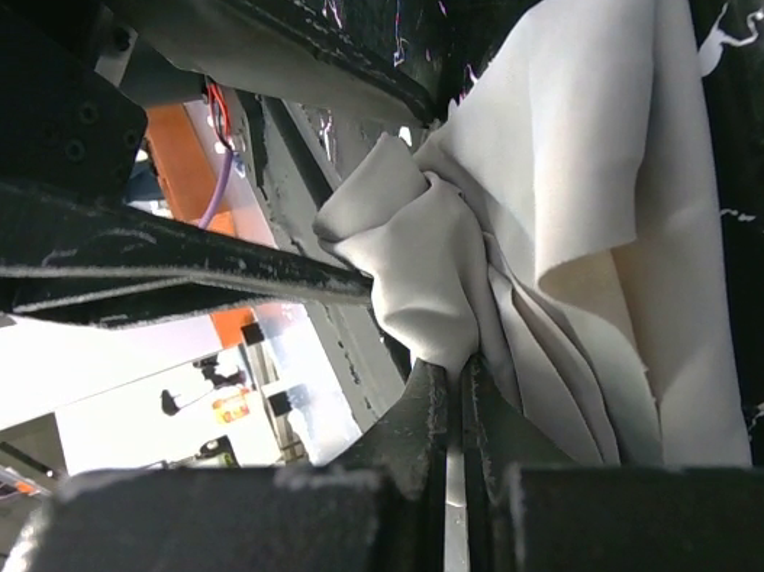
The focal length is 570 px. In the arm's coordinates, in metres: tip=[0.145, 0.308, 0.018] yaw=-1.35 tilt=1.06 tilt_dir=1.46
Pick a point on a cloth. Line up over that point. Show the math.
Cloth: at (544, 236)
Going straight down, the gripper lands at: (493, 345)
Gap right in the picture ≈ 0.048 m
Gap up in the picture ≈ 0.064 m
Picture right, in the arm's axes = (cos(yaw), sin(yaw)) = (cos(-1.35), sin(-1.35)) = (0.219, -0.976)
Picture up, in the arm's axes = (-sin(yaw), cos(yaw)) = (0.976, 0.219)
Move = gap right × picture right + gap up × picture up = 0.048 × (0.219, -0.976) + 0.064 × (0.976, 0.219) = (0.073, -0.033) m
Target = tip + move = (0.145, 0.308) + (0.073, -0.033) = (0.218, 0.275) m
Length of the move = √(0.073² + (-0.033)²) = 0.080 m
Lined up before moving (within 0.02 m)? 0.080 ≥ 0.02, so no
